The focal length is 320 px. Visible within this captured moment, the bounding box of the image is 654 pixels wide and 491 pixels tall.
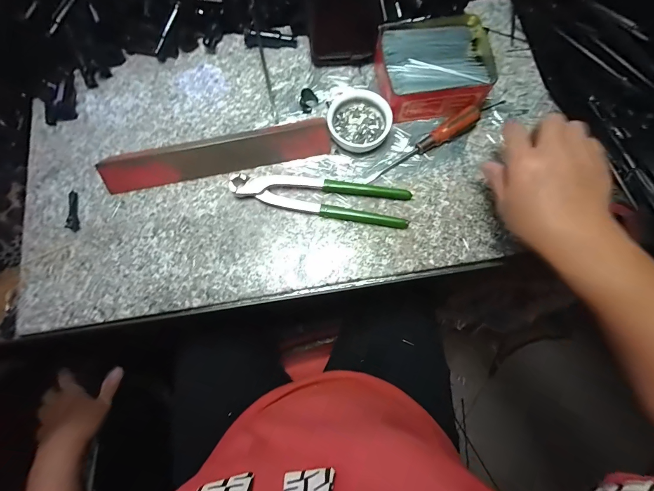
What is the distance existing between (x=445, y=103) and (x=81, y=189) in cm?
44.1

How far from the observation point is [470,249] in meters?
0.357

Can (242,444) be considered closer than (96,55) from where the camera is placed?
Yes

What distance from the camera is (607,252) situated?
24.9cm

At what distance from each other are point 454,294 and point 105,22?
2.740ft

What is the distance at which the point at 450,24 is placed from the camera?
38.6 centimetres

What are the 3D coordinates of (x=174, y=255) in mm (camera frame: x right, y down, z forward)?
(-170, 11, 361)

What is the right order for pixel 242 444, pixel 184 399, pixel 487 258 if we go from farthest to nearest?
pixel 184 399 > pixel 487 258 > pixel 242 444

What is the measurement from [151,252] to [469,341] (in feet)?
3.439

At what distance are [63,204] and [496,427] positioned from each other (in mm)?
1376

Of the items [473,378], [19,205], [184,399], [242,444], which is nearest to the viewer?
[242,444]

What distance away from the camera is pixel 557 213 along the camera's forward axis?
0.261 meters

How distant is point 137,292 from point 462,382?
1.051 m

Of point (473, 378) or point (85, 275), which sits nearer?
point (85, 275)

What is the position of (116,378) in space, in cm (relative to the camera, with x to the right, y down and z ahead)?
(-31.8, 20.1, 48.9)

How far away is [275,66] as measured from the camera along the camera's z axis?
42.4cm

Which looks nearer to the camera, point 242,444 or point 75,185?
point 242,444

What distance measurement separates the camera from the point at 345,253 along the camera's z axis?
358mm

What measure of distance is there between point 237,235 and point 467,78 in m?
0.320

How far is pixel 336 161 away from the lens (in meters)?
0.385

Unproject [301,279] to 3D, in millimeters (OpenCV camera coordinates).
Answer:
(-28, 38, 352)

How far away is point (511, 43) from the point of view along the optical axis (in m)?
0.428

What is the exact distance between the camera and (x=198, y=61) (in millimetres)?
429
